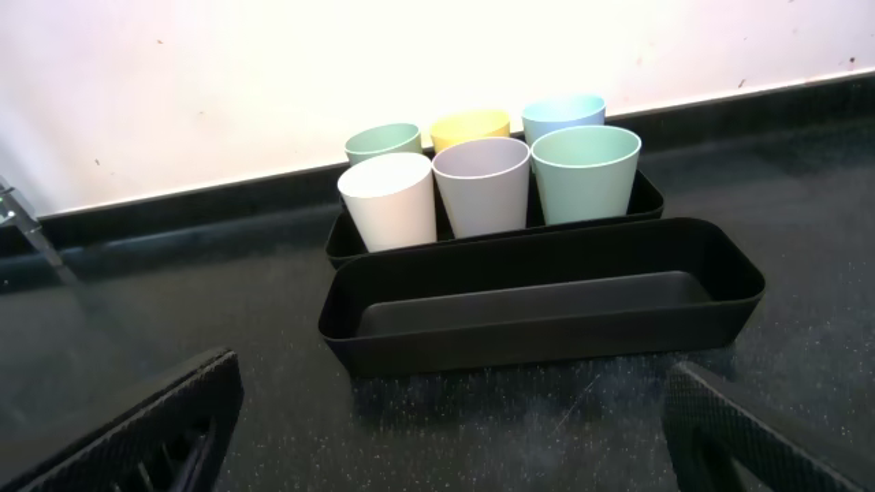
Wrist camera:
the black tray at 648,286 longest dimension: 26.6 centimetres
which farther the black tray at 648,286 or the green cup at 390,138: the green cup
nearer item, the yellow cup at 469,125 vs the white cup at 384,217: the white cup
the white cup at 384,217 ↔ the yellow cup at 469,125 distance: 15.8 centimetres
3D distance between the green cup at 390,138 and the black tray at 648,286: 27.3 centimetres
